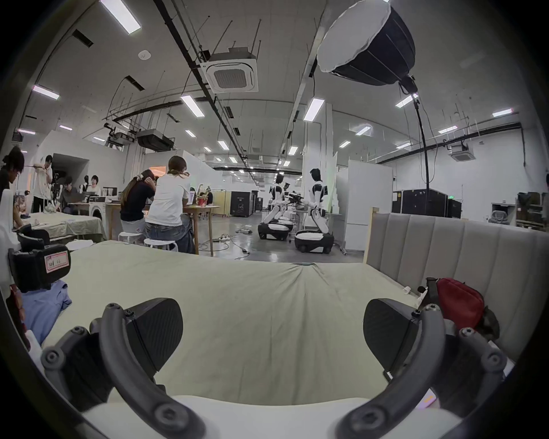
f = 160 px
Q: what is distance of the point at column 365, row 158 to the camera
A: That's 738.5 cm.
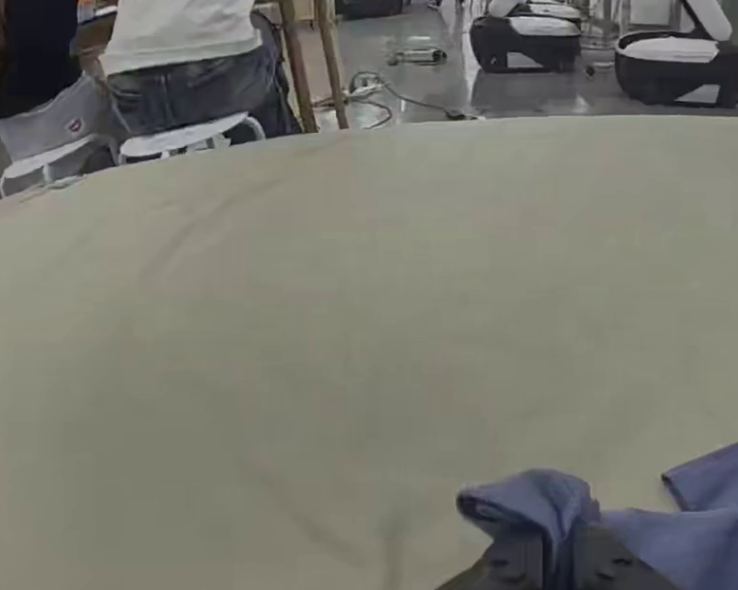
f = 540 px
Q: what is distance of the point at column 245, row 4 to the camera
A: That's 111.0 cm.
